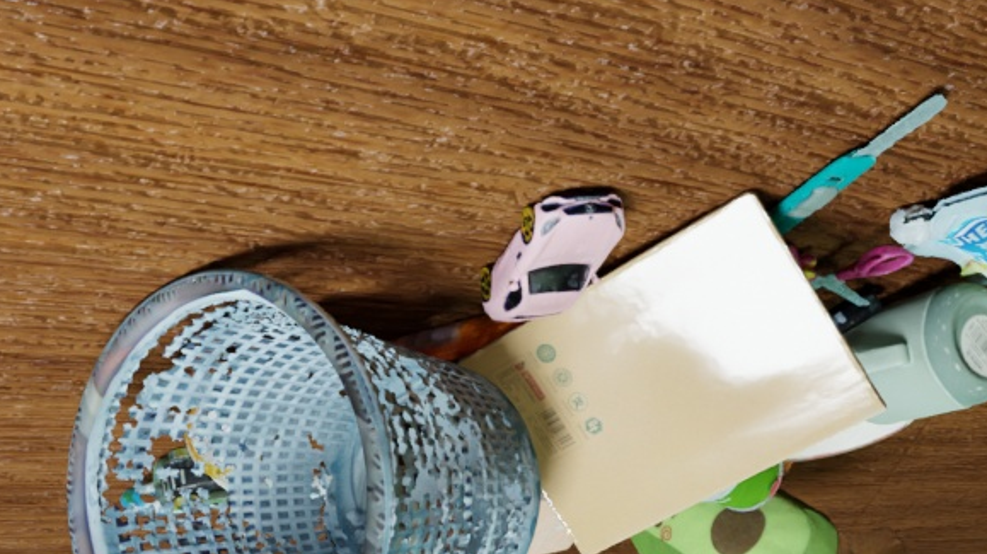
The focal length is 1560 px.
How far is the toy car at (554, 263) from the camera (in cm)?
85.0
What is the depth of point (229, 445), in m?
0.958
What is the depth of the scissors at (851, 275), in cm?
97.6
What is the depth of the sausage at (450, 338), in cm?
94.4
